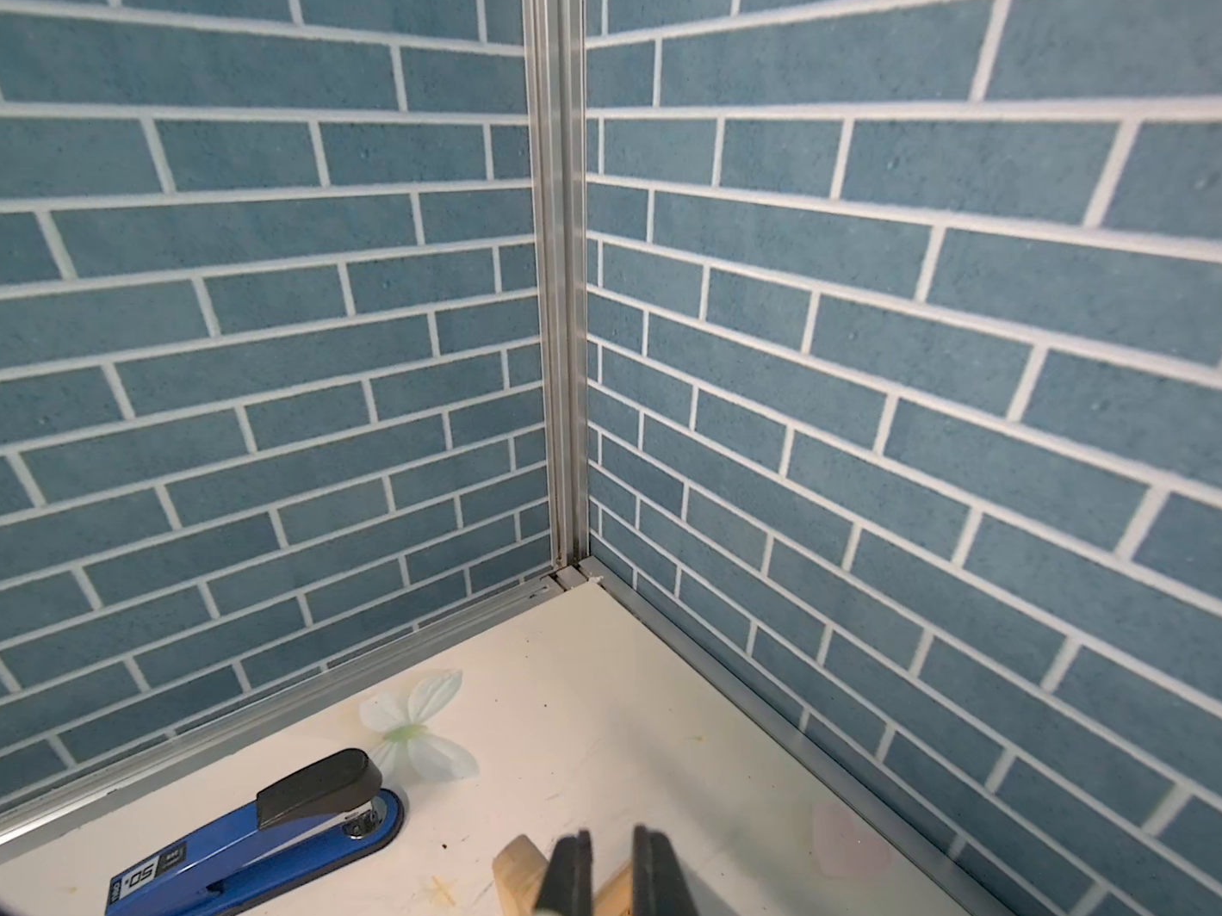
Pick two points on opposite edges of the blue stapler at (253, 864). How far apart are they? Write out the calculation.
True size ~ 5.6 cm
Edge pixels: (230, 812), (268, 898)
Size in the image = sqrt((268 - 230)**2 + (898 - 812)**2) = 94 px
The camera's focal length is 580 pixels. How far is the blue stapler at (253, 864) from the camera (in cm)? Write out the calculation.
Depth = focal length * true size / size in the image = 580 * 5.6 / 94 = 34.6 cm
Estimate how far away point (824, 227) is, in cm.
33.3
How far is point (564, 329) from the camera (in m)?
0.533
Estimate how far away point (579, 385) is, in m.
0.571
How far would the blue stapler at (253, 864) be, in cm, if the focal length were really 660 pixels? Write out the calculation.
Depth = focal length * true size / size in the image = 660 * 5.6 / 94 = 39.3 cm
